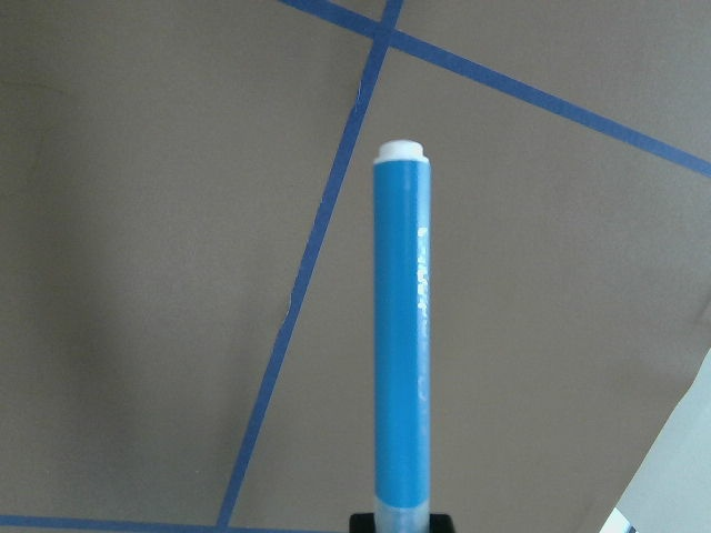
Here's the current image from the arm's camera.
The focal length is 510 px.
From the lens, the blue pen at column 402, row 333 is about 12.9 cm away.
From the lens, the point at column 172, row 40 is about 29.0 cm away.
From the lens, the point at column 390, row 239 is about 12.7 cm away.
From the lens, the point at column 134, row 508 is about 40.8 cm away.
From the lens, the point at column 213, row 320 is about 36.2 cm away.
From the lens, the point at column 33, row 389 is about 35.0 cm away.
